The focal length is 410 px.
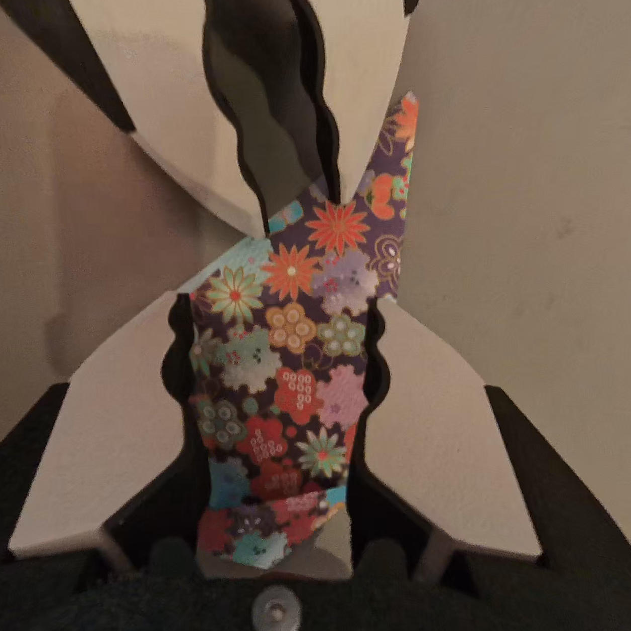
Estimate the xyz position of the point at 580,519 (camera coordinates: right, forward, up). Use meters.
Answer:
(0.041, 0.067, -0.033)

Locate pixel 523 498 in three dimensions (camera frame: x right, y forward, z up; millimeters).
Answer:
(34, 69, -30)

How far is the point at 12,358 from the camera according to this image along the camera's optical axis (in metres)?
0.14

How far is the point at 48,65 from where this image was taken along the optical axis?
14.1 cm

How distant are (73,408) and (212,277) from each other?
0.258 ft

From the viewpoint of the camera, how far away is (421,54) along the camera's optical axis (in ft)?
0.51

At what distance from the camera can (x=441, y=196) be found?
0.16 metres

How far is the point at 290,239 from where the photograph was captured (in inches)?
5.93

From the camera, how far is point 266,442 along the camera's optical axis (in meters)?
0.15

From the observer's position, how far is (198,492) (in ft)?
0.24

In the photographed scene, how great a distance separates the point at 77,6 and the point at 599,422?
0.674 ft

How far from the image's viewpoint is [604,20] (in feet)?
0.53

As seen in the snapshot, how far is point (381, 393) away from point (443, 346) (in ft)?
0.08

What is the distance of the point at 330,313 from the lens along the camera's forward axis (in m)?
0.15

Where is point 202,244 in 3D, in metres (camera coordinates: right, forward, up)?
(-0.043, 0.148, 0.025)
